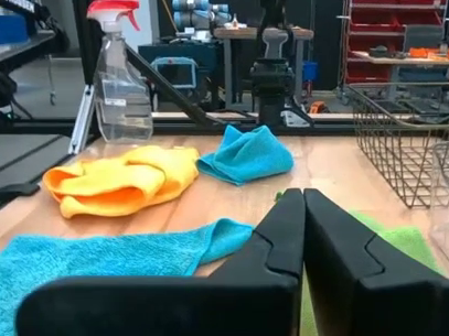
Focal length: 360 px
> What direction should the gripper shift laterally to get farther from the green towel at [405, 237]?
left
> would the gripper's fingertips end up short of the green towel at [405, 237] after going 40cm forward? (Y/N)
N
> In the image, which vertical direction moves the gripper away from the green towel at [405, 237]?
up
